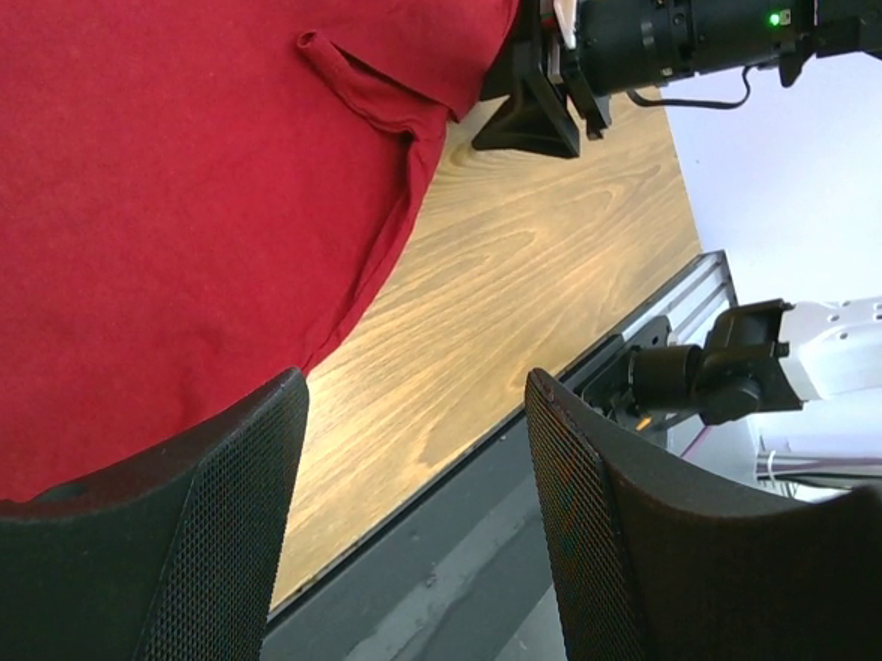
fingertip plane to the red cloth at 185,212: 5.1in
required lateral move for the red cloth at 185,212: left
